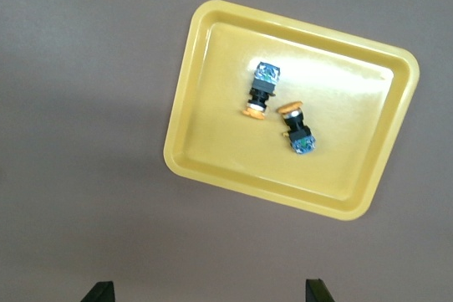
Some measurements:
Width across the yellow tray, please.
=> Close to 33.3 cm.
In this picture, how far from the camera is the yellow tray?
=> I'd estimate 52.3 cm.
